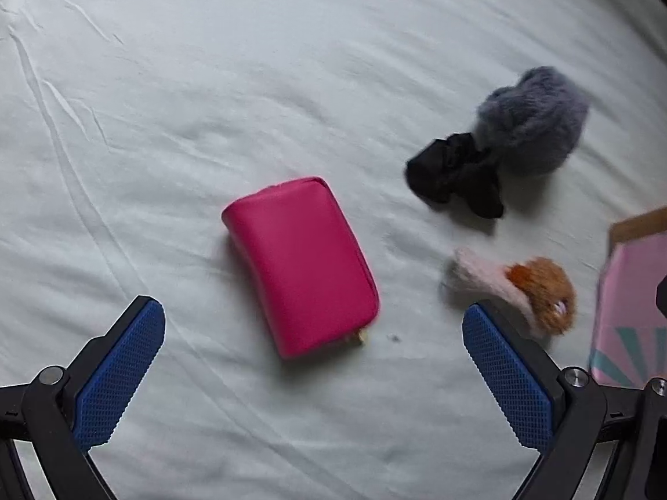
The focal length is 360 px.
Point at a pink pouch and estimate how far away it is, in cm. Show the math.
Pixel: (290, 230)
Edge pixels: (271, 186), (336, 340)
Size in pixels = √((336 - 271)² + (340 - 186)²) = 167 px
Physical size ≈ 9.5 cm
Distance = focal length · physical size / size in pixels = 360 · 9.5 / 167 = 20.5 cm
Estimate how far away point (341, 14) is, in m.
0.29
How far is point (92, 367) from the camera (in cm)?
7.1
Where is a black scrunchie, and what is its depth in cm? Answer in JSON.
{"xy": [448, 167], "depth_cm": 24.4}
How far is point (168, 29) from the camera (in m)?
0.27
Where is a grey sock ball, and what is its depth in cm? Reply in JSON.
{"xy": [532, 123], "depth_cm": 21.8}
